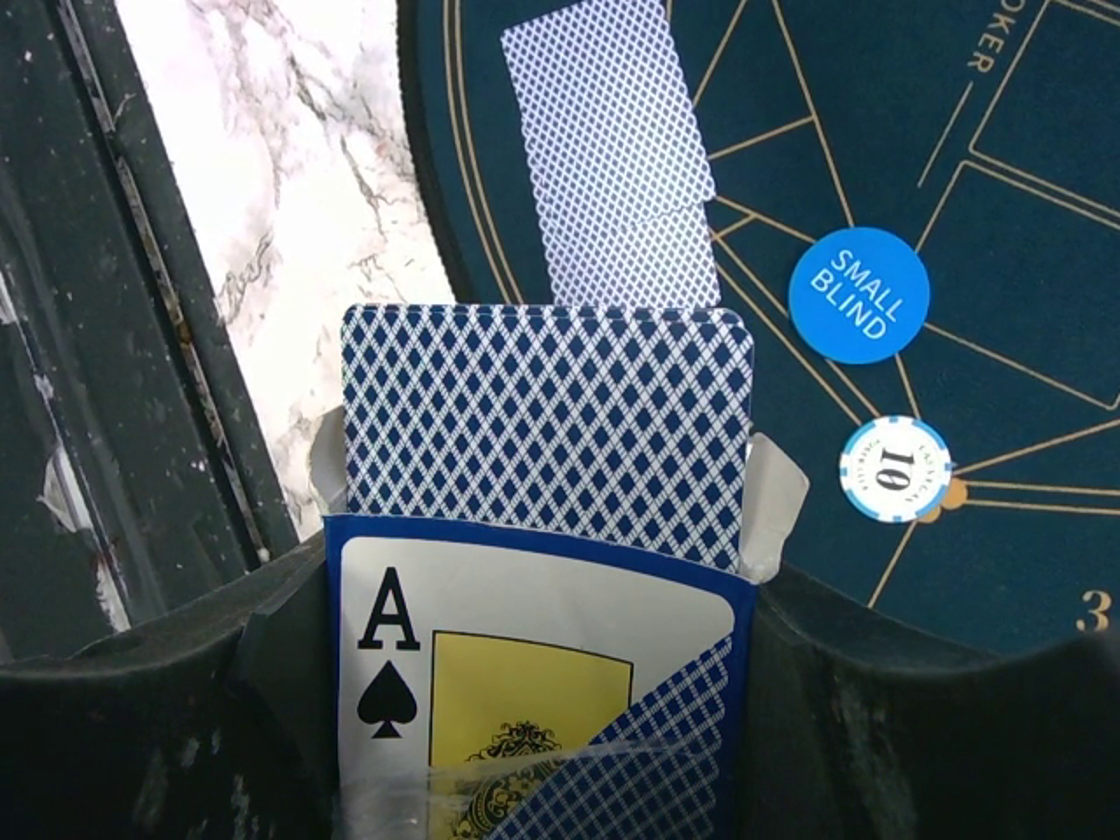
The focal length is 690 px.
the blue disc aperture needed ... 50mm
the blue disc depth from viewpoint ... 252mm
